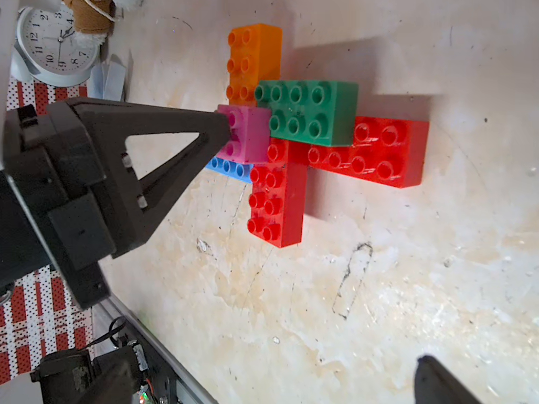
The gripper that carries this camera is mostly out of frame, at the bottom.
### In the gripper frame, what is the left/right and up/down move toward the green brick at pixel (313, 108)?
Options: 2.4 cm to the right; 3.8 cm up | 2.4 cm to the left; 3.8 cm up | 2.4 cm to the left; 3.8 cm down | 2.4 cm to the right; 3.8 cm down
2.4 cm to the right; 3.8 cm up

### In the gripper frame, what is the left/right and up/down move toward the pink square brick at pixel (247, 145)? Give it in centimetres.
1.2 cm to the left; 1.4 cm up

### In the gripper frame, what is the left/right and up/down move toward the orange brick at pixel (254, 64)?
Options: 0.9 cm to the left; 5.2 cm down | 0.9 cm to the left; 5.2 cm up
0.9 cm to the left; 5.2 cm up

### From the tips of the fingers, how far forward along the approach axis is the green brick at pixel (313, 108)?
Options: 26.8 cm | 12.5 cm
12.5 cm

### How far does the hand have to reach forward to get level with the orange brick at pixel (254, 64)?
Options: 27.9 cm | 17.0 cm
17.0 cm

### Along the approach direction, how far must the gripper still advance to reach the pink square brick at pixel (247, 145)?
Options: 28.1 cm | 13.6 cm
13.6 cm

